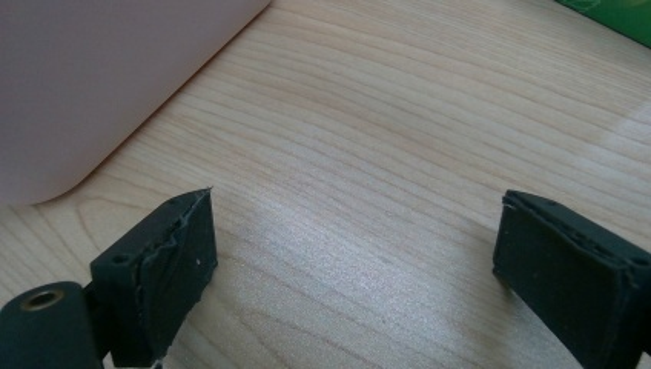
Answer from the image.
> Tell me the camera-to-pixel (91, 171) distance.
Approximately 0.12 meters.
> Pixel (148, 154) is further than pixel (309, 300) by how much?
Around 0.02 meters, I think.
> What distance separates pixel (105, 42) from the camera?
Looks like 0.10 meters.
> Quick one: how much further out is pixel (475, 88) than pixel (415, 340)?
About 0.04 meters further away.
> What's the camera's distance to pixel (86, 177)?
It's 0.12 meters away.
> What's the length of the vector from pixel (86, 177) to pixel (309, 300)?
I'd say 0.09 meters.
